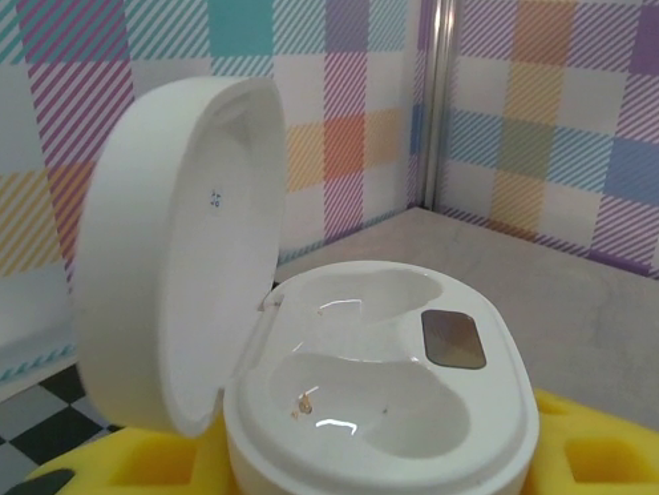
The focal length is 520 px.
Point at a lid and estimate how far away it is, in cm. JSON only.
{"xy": [168, 163], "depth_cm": 5.2}
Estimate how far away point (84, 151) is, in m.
0.47
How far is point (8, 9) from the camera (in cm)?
40.3
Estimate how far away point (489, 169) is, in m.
0.88
